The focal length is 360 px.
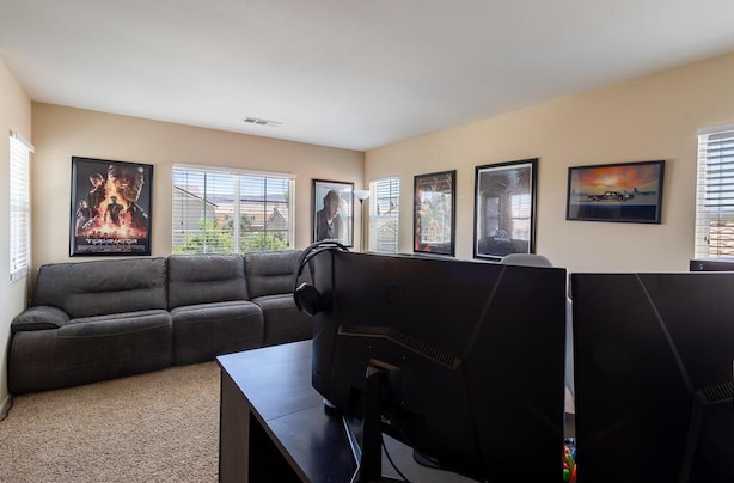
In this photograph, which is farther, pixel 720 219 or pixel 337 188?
pixel 337 188

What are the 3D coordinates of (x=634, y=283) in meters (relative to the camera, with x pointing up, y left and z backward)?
(-0.07, -0.41, -0.55)

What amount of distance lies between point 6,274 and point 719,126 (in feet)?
16.8

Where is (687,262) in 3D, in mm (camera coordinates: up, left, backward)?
(-146, -2247, -2513)

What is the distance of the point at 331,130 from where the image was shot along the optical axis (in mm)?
4507

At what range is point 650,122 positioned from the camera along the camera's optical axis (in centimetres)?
265

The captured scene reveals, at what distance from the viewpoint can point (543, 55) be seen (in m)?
2.42

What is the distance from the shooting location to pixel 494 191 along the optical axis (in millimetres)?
3807

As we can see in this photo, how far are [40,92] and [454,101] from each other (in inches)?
148

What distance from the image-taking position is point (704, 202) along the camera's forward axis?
2.44 metres

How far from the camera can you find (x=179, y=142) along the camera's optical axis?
4.30 meters

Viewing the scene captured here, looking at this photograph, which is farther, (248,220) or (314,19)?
(248,220)

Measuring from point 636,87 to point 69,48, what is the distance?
4.05 m

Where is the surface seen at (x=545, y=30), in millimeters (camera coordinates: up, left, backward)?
(1233, -1045, -2103)

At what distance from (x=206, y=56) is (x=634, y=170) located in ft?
10.6

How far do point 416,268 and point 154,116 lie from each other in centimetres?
428

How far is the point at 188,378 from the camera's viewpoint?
3.23 meters

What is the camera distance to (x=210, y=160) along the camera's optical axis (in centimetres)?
451

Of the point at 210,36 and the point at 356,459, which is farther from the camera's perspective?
the point at 210,36

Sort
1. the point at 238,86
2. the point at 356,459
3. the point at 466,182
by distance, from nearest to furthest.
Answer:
1. the point at 356,459
2. the point at 238,86
3. the point at 466,182

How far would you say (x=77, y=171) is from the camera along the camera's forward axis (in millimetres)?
3734

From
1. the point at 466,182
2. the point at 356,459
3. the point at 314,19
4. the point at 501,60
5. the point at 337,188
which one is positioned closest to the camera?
the point at 356,459

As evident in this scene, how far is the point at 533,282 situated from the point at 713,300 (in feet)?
0.88
